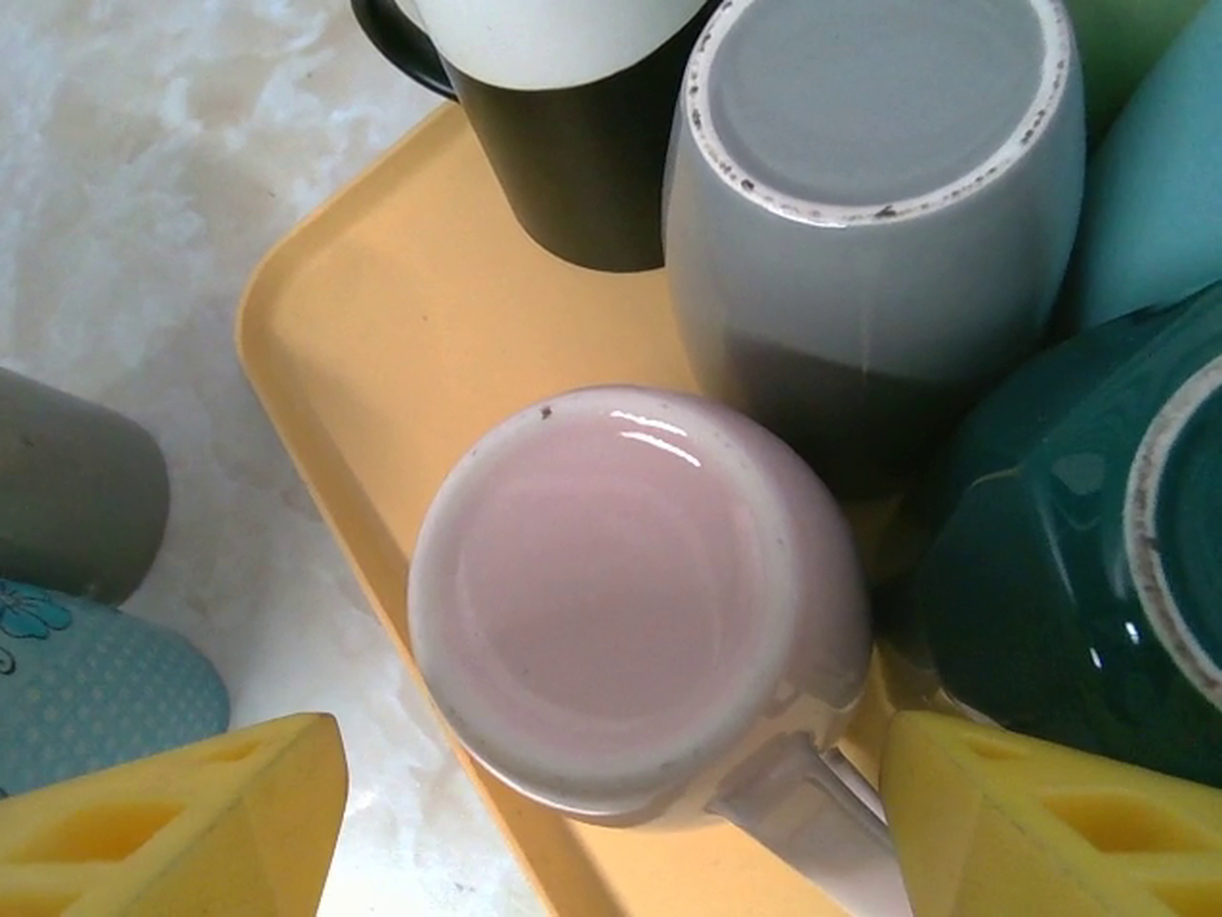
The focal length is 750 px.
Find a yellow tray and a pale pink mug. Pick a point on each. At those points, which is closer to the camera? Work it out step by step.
Yellow tray: at (365, 344), depth ≈ 24.2 cm
Pale pink mug: at (621, 595), depth ≈ 9.5 cm
Compare the depths: 9.5 < 24.2
Closer: pale pink mug
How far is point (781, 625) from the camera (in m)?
0.09
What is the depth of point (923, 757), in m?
0.08
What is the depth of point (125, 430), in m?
0.25
